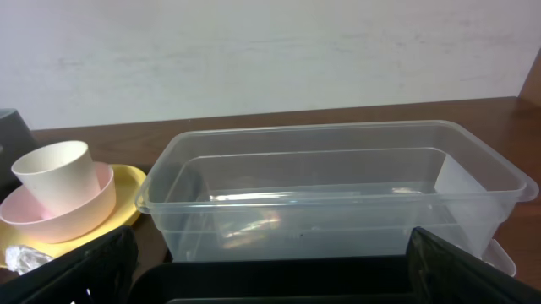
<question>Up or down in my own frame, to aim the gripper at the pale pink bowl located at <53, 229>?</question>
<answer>down</answer>
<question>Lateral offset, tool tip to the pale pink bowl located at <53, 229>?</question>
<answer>232 millimeters left</answer>
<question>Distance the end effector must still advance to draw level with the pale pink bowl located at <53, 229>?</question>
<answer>157 millimeters</answer>
